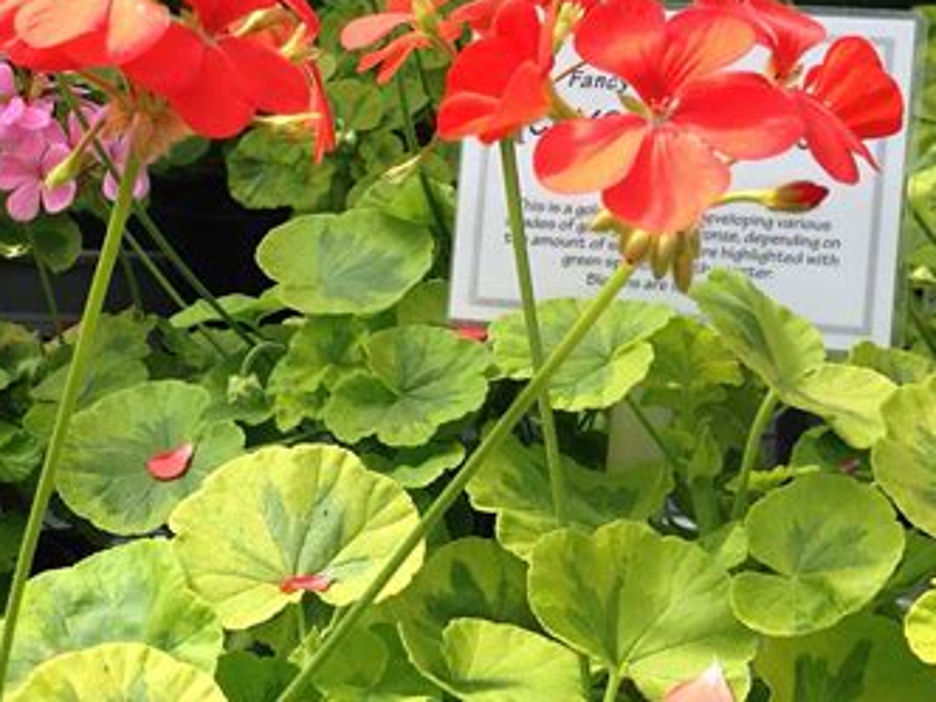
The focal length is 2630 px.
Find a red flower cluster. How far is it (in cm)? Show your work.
Position in the image: (655, 74)
Edge pixels: (345, 35), (897, 125)
Size in pixels = √((897 - 345)² + (125 - 35)²) = 559 px
Actual size ≈ 11.8 cm
Depth = focal length · actual size / size in pixels = 2630 · 11.8 / 559 = 55.5 cm
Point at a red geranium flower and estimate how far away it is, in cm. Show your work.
Position in the image: (666, 114)
Edge pixels: (579, 193), (748, 26)
Size in pixels = √((748 - 579)² + (193 - 26)²) = 238 px
Actual size ≈ 4.8 cm
Depth = focal length · actual size / size in pixels = 2630 · 4.8 / 238 = 53.0 cm
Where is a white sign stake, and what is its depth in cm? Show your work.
Position in the image: (734, 238)
Edge pixels: (458, 243), (903, 204)
Size in pixels = √((903 - 458)² + (243 - 204)²) = 447 px
Actual size ≈ 13.5 cm
Depth = focal length · actual size / size in pixels = 2630 · 13.5 / 447 = 79.4 cm
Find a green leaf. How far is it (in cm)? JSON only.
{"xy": [102, 613], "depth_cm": 66.9}
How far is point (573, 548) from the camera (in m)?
0.676
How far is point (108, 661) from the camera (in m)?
0.605
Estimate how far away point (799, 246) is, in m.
0.795
